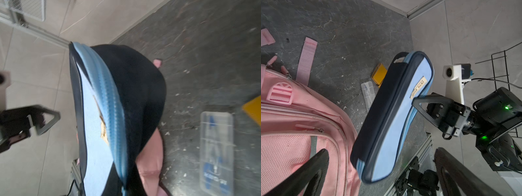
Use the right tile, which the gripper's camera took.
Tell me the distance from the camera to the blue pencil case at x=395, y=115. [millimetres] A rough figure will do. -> 170 millimeters
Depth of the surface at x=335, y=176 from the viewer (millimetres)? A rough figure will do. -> 221 millimeters
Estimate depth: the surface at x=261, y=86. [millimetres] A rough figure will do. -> 160 millimeters
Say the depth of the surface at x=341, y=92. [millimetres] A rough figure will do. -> 317 millimeters
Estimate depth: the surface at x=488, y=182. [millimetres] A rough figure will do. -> 658 millimeters
